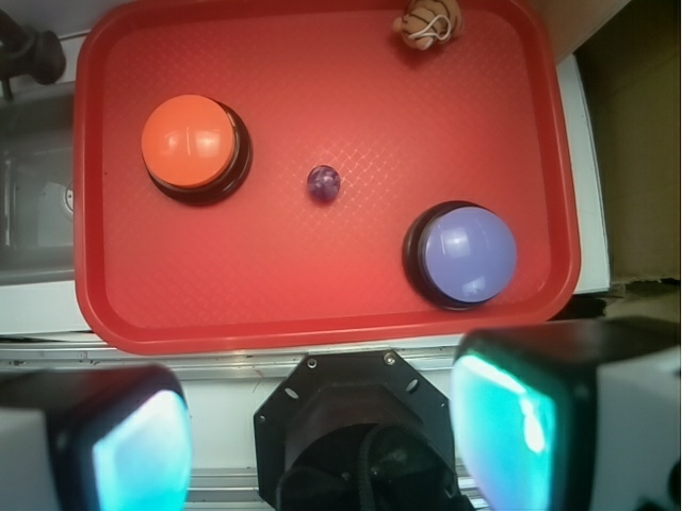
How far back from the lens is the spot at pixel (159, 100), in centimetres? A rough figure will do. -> About 29cm
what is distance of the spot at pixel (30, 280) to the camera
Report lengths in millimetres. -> About 281mm
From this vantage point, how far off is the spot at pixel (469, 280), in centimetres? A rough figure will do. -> About 25cm
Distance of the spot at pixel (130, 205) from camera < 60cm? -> Yes
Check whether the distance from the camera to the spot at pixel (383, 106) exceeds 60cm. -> No
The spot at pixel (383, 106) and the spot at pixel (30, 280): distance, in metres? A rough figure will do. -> About 0.33m
